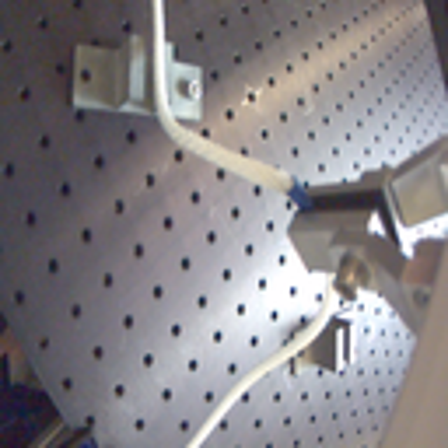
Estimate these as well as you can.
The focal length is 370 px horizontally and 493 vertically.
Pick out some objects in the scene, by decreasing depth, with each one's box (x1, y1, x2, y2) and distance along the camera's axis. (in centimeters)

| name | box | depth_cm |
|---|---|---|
| silver metal bracket | [290, 315, 357, 374] | 30.3 |
| silver metal bracket | [74, 35, 203, 122] | 20.5 |

